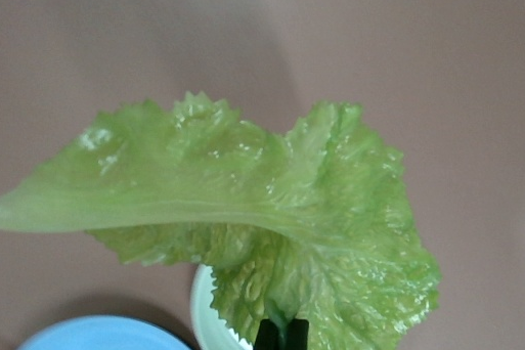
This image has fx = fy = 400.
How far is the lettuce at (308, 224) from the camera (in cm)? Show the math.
True span ≈ 13.9 cm
Endpoints: (87, 130), (438, 280)
Span in the image = √((438 - 87)² + (280 - 130)²) = 382 px
Depth = focal length × true span / span in the image = 400 × 13.9 / 382 = 14.6 cm
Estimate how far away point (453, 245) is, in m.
0.40
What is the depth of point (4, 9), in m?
0.32
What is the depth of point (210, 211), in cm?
12.4
